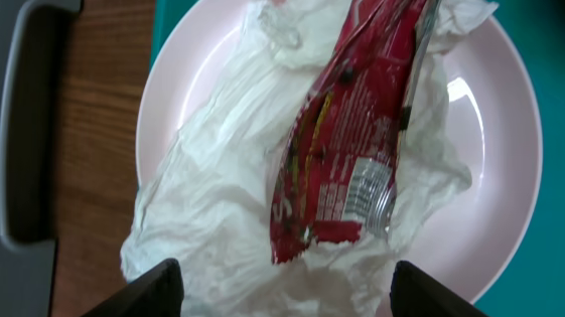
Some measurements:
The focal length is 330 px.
[request] how much to move the arm left or right and up or down so it lines up with the white napkin at 306,299
A) right 0.01 metres, then up 0.06 metres
B) right 0.01 metres, then down 0.06 metres
[reply] B) right 0.01 metres, then down 0.06 metres
[request] how much to move the arm left or right and up or down so it lines up with the teal tray at 546,299
A) right 0.12 metres, then down 0.05 metres
B) left 0.12 metres, then down 0.05 metres
C) right 0.12 metres, then up 0.05 metres
D) left 0.12 metres, then up 0.05 metres
[reply] A) right 0.12 metres, then down 0.05 metres
[request] What's the depth of the teal tray at 546,299 in this frame?
A) 0.07 metres
B) 0.15 metres
[reply] B) 0.15 metres
[request] What's the forward offset of the white napkin at 306,299 from the fingertips along the tool axis?
A) 0.04 metres
B) 0.02 metres
C) 0.19 metres
D) 0.09 metres
[reply] A) 0.04 metres
